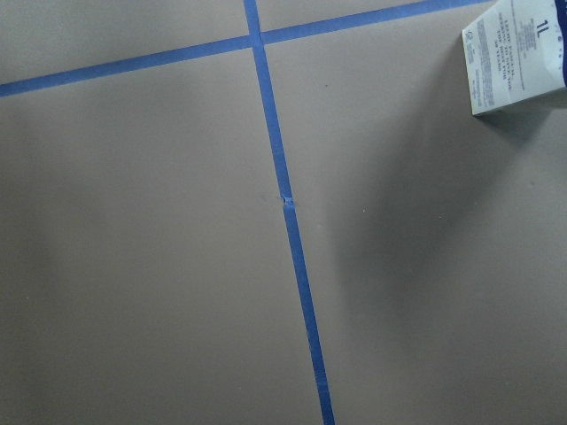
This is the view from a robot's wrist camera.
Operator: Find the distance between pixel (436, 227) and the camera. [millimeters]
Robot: 352 millimetres
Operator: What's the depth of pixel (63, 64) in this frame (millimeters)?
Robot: 335 millimetres
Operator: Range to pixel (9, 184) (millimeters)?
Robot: 345 millimetres
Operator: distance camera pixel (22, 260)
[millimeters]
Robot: 352 millimetres
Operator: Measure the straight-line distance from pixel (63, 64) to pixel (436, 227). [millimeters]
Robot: 338 millimetres
